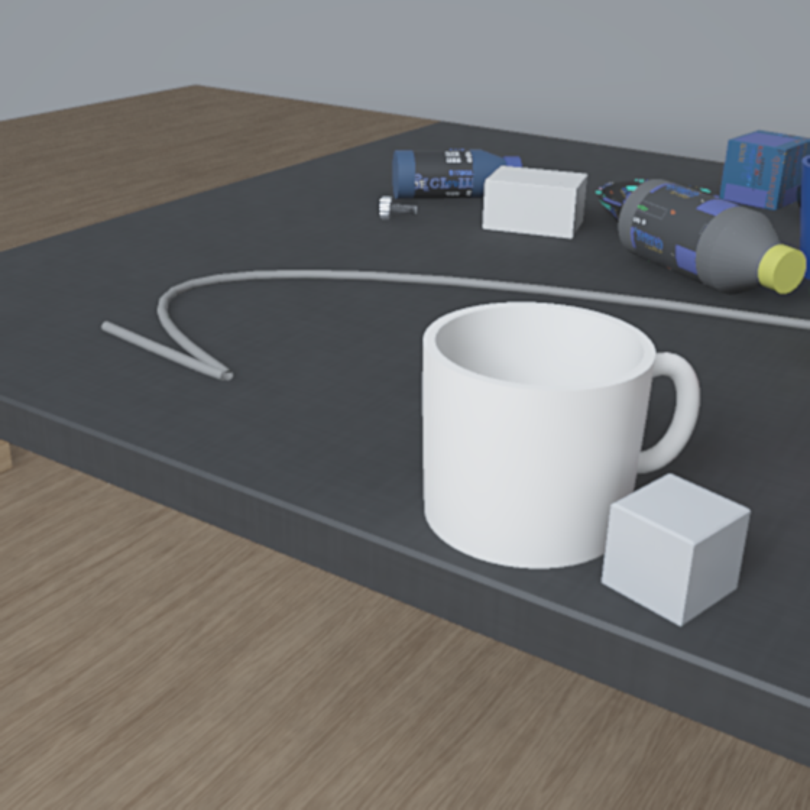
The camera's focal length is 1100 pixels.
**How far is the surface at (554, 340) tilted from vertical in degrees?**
1

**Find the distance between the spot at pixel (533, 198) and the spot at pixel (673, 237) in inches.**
5.9

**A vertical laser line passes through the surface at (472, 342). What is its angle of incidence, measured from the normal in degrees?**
89

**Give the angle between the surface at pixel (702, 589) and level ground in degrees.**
90

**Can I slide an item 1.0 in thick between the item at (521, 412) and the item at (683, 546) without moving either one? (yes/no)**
No

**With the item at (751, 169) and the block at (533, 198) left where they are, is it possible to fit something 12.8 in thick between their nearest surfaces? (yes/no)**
No

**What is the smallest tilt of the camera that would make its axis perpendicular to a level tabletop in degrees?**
65

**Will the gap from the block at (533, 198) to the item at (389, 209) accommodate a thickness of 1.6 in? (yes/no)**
Yes

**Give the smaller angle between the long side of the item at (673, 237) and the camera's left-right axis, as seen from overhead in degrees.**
61

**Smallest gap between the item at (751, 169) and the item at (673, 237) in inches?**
6.8

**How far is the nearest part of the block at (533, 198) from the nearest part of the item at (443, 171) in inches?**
1.3

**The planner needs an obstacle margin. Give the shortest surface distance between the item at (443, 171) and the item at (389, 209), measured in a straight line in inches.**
1.6

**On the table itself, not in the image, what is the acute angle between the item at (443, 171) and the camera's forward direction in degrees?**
82

